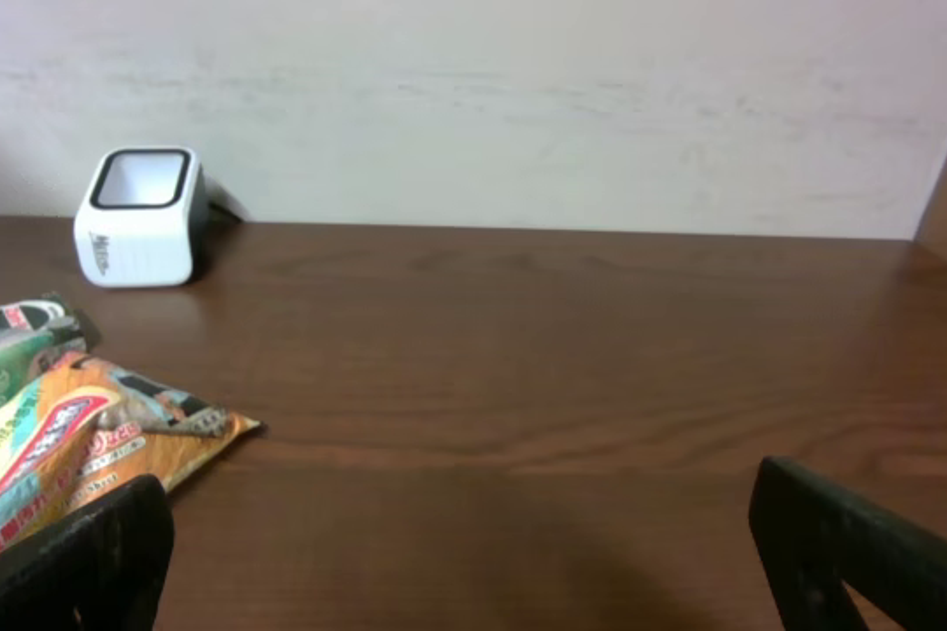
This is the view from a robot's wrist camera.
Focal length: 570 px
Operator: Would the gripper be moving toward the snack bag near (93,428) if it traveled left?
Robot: yes
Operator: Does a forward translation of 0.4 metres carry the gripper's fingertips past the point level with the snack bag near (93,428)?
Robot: yes
